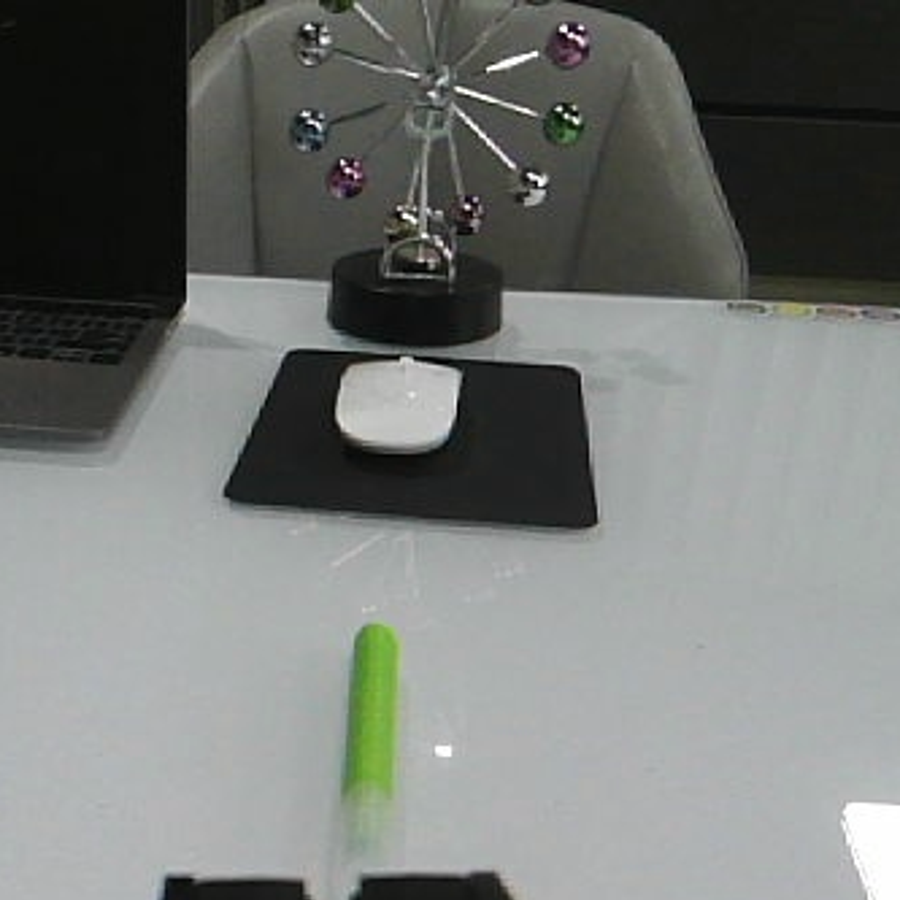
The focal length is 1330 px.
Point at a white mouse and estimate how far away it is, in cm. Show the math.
Position in the image: (393, 404)
Opposite edges: (339, 394), (454, 414)
Apparent size = sqrt((454 - 339)^2 + (414 - 394)^2) = 117 px
Physical size: about 5.6 cm
Depth = focal length * physical size / apparent size = 1330 * 5.6 / 117 = 63.7 cm
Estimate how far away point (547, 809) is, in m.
0.404
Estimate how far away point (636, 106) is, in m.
0.965
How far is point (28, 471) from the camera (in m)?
0.604
